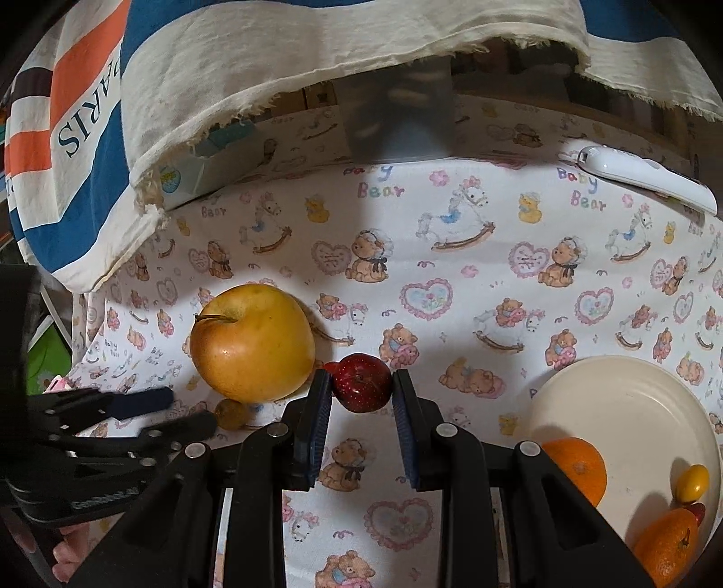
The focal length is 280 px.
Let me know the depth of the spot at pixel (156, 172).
65 millimeters
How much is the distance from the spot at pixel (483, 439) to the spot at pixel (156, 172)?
210 millimeters
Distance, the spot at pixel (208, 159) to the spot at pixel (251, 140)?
79 millimeters
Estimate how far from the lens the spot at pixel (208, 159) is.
167 millimeters
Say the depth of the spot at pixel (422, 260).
174 millimeters
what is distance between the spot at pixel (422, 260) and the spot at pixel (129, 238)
207 millimeters
